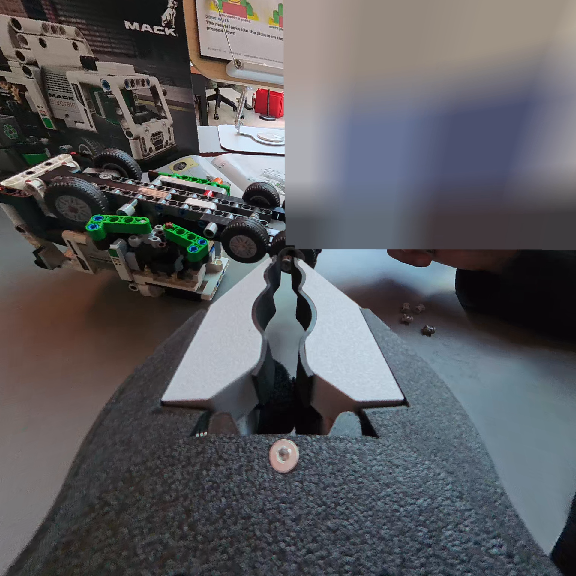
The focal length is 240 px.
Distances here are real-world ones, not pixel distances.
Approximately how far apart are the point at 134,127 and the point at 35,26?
0.106 meters

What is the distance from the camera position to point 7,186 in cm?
14.8

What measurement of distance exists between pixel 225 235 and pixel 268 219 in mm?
38

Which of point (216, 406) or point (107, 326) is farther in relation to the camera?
point (107, 326)

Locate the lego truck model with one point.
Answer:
(149,215)

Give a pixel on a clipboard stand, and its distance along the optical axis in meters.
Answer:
(249, 130), 0.561 meters

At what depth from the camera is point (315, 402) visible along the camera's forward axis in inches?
2.91

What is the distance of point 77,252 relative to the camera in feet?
0.564

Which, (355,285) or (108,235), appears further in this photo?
(355,285)

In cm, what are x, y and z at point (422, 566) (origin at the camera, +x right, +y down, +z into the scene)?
(2.1, 4.3, 3.7)

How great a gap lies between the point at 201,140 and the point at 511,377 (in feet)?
1.981

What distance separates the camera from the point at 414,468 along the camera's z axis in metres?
0.048

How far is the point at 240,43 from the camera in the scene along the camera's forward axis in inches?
14.59

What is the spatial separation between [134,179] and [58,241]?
0.226ft

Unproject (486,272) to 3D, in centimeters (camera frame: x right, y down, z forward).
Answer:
(21.0, -1.6, 25.5)

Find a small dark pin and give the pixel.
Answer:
(286,259)

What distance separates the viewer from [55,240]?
168mm

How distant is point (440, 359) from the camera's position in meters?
0.216

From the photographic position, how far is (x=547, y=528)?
0.145 meters

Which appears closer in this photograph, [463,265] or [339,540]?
[339,540]
